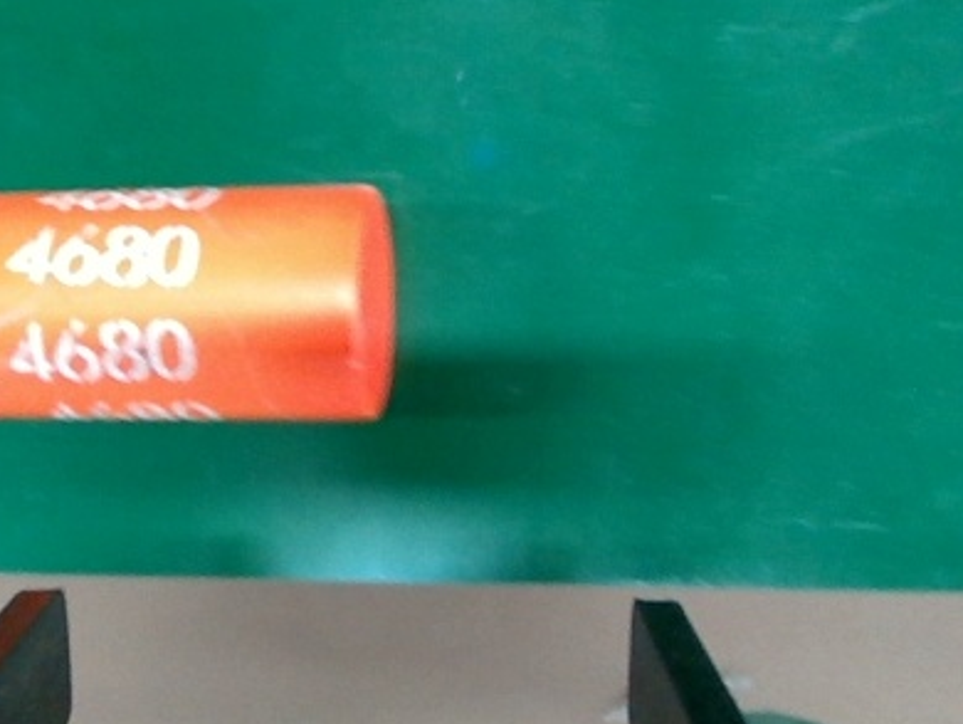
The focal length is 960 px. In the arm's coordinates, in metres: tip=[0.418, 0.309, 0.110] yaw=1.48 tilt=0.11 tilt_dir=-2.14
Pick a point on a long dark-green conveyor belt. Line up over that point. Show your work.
Long dark-green conveyor belt: at (796, 184)
Spot straight below the gripper: (391, 530)
Offset right in the image ≈ 0.086 m
Offset up in the image ≈ 0.074 m
Image right, in the arm's axes = (cos(yaw), sin(yaw)) = (cos(1.48), sin(1.48)) = (0.091, 0.996)
Image up, in the arm's axes = (-sin(yaw), cos(yaw)) = (-0.996, 0.091)
Move = offset right × image right + offset up × image up = 0.086 × (0.091, 0.996) + 0.074 × (-0.996, 0.091) = (-0.066, 0.092) m
Goal = tip + move = (0.418, 0.309) + (-0.066, 0.092) = (0.352, 0.401) m
Length of the move = √((-0.066)² + 0.092²) = 0.113 m
Lined up before moving (within 0.02 m)? 0.113 ≥ 0.02, so no
